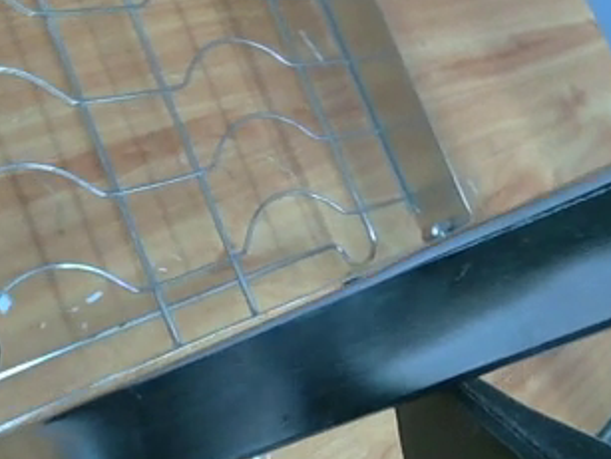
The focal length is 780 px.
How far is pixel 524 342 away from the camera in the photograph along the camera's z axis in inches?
4.48

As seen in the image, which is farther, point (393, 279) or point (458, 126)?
point (458, 126)

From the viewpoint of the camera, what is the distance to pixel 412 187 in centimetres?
48.4

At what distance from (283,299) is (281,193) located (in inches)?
2.22

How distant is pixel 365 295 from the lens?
0.381 feet

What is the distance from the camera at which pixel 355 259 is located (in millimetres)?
431

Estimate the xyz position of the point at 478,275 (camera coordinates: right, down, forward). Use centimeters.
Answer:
(2.4, 0.6, 11.3)

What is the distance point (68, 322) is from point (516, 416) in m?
0.23

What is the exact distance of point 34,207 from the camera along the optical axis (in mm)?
313

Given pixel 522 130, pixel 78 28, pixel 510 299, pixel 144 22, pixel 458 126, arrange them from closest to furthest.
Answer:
pixel 510 299 < pixel 78 28 < pixel 144 22 < pixel 458 126 < pixel 522 130

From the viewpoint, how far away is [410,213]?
0.47 m

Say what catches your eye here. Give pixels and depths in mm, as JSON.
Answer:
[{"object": "rack tube", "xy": [442, 306], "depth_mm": 115}]

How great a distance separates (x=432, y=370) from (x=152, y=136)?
274 millimetres

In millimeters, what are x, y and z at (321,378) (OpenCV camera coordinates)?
(2, 23, 119)

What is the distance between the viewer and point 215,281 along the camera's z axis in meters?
0.36

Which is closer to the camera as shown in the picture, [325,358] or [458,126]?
[325,358]

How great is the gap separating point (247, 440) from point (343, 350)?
0.071 ft

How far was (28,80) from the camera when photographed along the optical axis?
331mm
